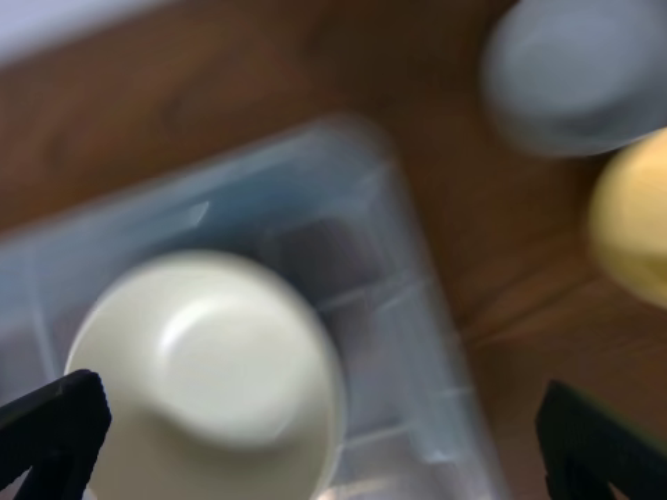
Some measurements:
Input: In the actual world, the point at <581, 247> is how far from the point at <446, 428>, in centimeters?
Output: Around 16.3 centimeters, point to point.
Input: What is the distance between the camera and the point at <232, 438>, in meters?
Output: It's roughly 0.320 meters from the lens.
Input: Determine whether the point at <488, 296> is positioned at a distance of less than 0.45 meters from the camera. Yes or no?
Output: yes
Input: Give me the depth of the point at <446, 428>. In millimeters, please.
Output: About 332 millimeters.
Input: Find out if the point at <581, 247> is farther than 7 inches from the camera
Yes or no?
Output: yes
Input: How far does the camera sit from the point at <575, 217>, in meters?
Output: The camera is 0.331 meters from the point at <575, 217>.
